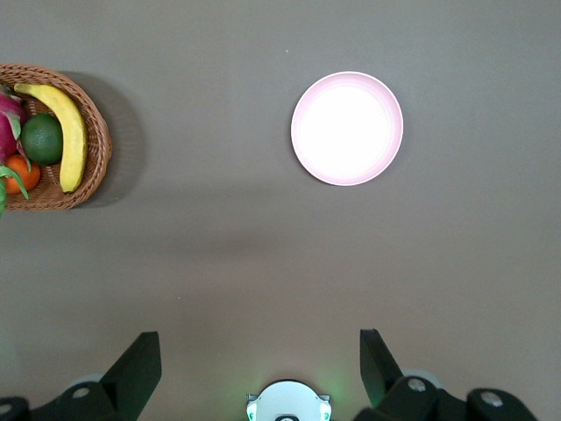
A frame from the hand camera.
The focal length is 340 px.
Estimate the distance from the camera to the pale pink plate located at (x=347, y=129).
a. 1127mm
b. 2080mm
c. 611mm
c
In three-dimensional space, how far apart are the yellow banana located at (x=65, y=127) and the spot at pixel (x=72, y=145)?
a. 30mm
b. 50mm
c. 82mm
a
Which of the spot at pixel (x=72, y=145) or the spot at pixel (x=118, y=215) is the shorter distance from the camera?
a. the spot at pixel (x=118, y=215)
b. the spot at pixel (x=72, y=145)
b
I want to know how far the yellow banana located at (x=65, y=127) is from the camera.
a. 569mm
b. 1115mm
a
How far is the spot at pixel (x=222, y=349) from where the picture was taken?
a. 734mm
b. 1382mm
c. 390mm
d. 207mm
a
